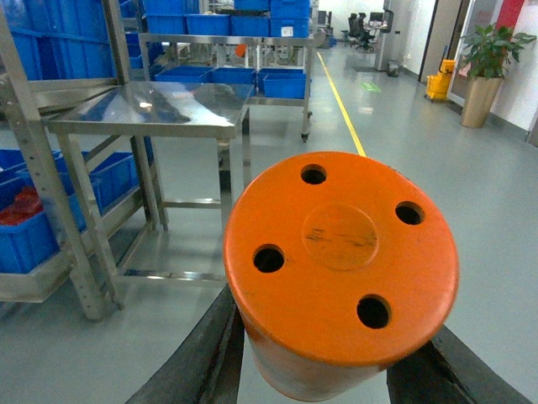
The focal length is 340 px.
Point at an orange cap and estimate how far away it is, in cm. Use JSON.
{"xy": [340, 273], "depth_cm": 6.3}
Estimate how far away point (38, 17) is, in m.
1.113
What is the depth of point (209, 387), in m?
0.064
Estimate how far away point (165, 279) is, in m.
1.275
